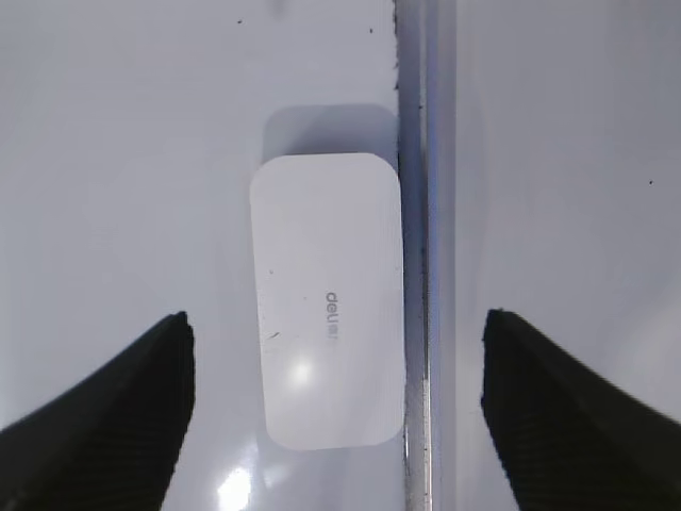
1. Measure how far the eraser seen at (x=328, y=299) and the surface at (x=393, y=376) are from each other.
5.1 cm
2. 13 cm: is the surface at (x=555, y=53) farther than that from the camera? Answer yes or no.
Yes
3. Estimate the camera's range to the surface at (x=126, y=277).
24.8 cm
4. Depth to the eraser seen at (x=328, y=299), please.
24.0 cm
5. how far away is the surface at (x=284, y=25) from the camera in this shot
23.2 cm
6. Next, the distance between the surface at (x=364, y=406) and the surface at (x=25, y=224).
17.9 cm
